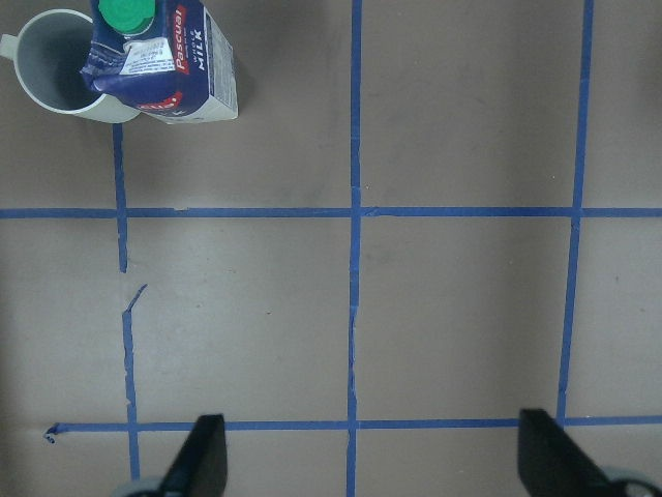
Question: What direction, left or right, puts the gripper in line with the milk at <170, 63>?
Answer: left

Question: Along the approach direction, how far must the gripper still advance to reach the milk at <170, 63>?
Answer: about 0.158 meters

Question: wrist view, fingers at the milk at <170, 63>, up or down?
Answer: up

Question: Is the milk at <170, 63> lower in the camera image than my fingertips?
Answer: no

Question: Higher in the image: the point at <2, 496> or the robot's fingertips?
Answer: the robot's fingertips

